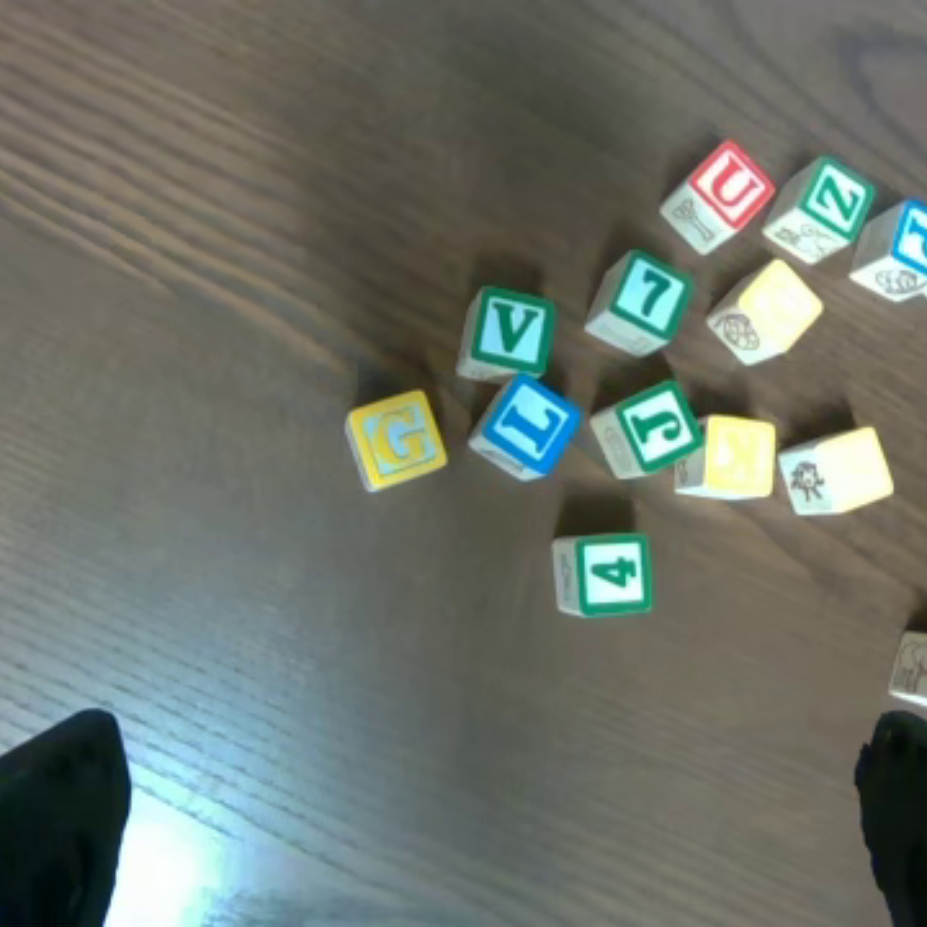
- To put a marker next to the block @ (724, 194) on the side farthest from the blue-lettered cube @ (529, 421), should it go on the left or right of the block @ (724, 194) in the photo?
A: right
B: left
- A
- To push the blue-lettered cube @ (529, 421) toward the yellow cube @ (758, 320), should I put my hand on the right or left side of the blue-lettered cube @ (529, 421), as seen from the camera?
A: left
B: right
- A
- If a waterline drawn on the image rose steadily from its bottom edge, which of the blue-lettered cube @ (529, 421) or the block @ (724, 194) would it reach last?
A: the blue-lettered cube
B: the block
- B
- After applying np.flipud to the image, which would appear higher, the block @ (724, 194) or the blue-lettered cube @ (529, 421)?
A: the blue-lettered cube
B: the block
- A
